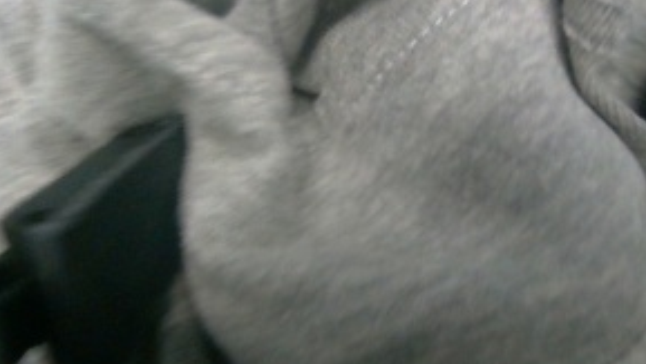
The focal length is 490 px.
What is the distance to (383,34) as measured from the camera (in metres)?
0.076

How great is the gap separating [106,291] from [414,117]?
0.050 m

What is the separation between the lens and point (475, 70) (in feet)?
0.232

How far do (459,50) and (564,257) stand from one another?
0.114 ft

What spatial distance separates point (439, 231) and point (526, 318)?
0.017m

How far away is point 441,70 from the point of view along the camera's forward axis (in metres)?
0.072

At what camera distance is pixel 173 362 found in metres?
0.079

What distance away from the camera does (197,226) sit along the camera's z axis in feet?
0.253

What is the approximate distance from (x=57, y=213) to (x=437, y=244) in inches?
2.00

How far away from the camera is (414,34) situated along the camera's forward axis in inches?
2.93

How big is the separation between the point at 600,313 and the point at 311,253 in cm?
4.3

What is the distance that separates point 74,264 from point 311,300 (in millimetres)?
31

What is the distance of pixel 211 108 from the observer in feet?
0.261

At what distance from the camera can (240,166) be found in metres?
0.078

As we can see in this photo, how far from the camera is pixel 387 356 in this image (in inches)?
2.75

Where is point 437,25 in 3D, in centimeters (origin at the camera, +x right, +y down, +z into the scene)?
(1.8, -2.4, 7.4)

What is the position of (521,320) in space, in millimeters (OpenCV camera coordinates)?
(28, 20, 66)

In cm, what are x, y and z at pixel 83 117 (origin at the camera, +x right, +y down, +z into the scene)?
(-3.9, -1.1, 8.5)
